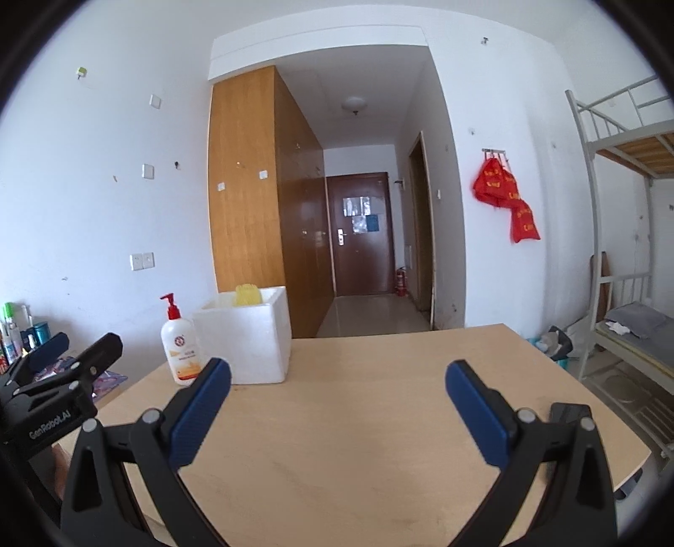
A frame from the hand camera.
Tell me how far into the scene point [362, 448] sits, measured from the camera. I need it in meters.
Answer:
It's about 0.28 meters away.
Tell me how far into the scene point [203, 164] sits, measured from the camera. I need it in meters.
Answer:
It's about 1.63 meters away.
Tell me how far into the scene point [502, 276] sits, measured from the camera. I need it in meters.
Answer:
It's about 1.53 meters away.
